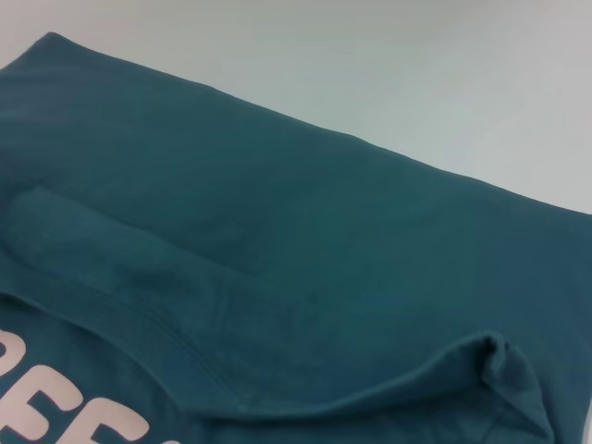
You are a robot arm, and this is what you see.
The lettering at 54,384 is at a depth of 29.3 centimeters.
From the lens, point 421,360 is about 31.1 centimeters away.
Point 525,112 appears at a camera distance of 50.4 centimeters.
